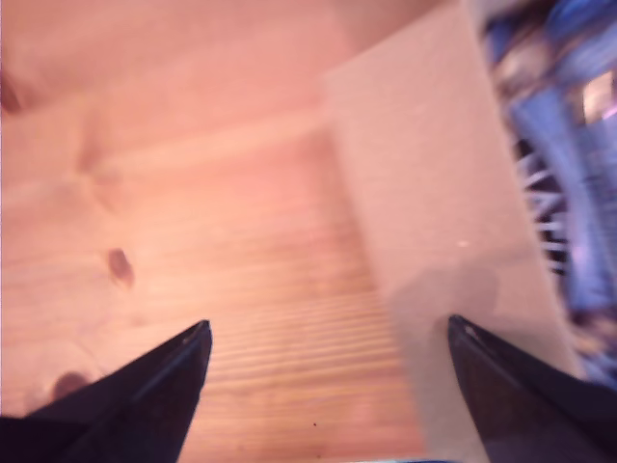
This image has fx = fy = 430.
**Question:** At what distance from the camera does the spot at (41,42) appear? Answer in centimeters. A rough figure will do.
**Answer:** roughly 32cm

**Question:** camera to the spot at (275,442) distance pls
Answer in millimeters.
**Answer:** roughly 260mm

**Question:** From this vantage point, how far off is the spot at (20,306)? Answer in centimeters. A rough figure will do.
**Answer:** roughly 30cm

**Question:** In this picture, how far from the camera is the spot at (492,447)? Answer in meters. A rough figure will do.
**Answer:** roughly 0.11m

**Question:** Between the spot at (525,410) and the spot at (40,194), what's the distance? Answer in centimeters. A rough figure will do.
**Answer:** roughly 33cm

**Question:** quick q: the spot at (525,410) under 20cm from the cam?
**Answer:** yes

